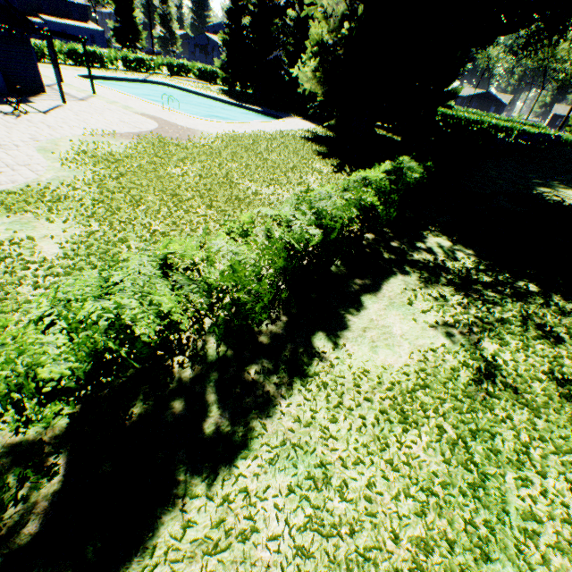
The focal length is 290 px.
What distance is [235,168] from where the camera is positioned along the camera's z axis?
12.3m

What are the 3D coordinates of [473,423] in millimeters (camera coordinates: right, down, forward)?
(2571, 1884, 3928)

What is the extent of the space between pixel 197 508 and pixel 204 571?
501mm

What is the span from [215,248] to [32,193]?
24.4 feet

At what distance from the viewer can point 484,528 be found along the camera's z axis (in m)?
2.96

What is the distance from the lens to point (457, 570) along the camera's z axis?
2.68 meters

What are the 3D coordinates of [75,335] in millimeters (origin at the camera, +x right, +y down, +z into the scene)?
(-1930, 455, 2623)

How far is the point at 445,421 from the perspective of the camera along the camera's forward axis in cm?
389

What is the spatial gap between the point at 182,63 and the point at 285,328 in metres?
52.3

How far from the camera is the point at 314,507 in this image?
9.78 feet

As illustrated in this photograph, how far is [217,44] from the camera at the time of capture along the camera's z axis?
235 feet

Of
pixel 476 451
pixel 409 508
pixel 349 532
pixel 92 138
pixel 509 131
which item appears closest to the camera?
pixel 349 532

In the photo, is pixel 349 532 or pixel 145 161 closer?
pixel 349 532

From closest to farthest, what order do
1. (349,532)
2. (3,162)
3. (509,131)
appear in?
(349,532) < (3,162) < (509,131)

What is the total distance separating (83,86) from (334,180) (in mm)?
23712

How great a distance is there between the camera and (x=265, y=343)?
4906 mm

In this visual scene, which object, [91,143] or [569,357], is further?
[91,143]

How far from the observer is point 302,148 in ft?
55.6

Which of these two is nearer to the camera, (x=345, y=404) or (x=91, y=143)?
(x=345, y=404)

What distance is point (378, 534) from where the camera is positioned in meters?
2.83

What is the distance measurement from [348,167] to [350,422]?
47.5 ft

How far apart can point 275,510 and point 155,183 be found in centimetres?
988

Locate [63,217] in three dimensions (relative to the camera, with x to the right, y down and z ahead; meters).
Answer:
(-5.63, -1.73, 7.23)
